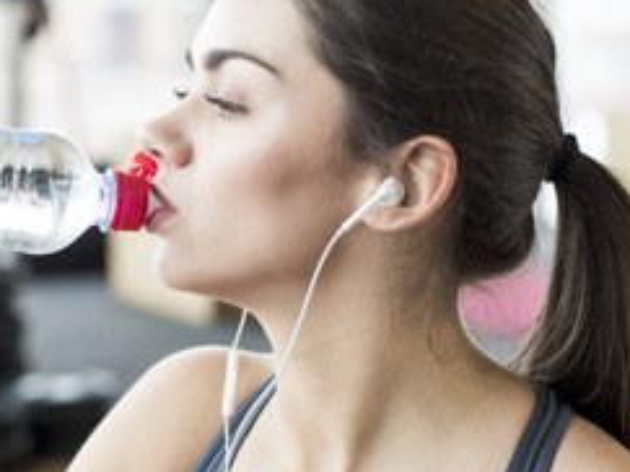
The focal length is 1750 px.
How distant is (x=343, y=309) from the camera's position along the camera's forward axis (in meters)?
1.18

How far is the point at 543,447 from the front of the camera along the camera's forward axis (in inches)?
44.4

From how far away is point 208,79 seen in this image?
1.14 m

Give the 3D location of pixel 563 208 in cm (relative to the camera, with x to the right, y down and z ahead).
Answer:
(17, -2, 121)

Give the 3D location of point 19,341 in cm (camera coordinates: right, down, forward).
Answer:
(-66, 24, 389)

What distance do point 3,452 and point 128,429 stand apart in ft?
8.33

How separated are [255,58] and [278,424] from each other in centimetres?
27

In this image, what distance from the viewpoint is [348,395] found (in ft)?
3.92

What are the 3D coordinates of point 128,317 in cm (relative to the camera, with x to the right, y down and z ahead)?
(-68, 30, 635)

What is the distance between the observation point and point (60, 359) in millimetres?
5247

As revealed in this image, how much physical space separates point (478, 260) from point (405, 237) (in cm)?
8

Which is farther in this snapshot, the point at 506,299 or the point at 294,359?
the point at 506,299

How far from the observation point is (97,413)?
396 centimetres

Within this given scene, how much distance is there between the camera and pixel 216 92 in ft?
3.72

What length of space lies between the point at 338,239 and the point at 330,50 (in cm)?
12

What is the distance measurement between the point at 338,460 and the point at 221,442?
0.09 meters

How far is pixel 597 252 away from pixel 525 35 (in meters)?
0.16

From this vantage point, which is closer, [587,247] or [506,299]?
[587,247]

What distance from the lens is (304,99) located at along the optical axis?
1124 millimetres

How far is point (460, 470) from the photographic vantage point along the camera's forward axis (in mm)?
1149
